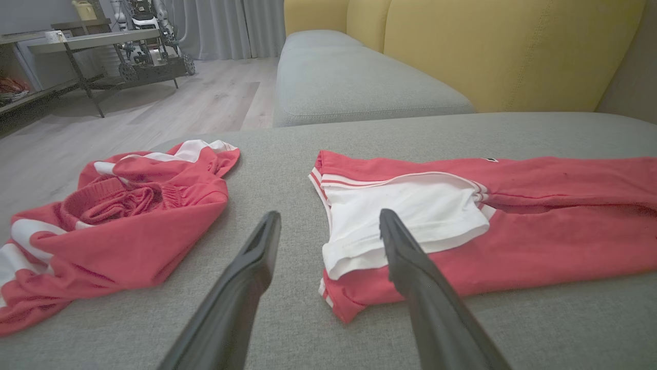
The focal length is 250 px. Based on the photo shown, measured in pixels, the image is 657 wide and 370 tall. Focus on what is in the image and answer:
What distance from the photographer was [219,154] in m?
0.353

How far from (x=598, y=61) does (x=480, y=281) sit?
77.7cm

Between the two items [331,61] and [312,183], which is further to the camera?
[331,61]

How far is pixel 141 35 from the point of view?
5.415 feet

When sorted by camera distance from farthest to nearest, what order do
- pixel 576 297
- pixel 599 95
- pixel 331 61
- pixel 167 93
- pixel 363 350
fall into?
pixel 167 93, pixel 331 61, pixel 599 95, pixel 576 297, pixel 363 350

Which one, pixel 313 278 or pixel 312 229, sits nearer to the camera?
pixel 313 278

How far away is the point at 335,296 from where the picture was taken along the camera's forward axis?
0.566ft

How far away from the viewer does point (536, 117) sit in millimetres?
452

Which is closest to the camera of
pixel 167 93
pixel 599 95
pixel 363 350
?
pixel 363 350

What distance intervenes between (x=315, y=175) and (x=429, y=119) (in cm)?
28.5

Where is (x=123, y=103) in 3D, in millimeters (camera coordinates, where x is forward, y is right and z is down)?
(1858, -1566, -706)

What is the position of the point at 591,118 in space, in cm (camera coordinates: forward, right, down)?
(46.5, 51.6, -15.2)

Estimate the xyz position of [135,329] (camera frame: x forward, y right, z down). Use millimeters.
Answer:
(174, -139, 96)

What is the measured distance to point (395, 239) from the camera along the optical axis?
0.292 ft

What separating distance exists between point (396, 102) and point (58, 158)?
5.276 ft

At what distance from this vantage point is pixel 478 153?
1.089ft

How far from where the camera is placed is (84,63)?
7.564ft

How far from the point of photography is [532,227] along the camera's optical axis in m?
0.208

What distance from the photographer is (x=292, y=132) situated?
0.427 m

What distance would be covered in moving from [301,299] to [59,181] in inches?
55.72

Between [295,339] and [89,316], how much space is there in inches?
6.32

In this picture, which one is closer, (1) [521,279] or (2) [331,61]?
(1) [521,279]

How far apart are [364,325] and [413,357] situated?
36 mm
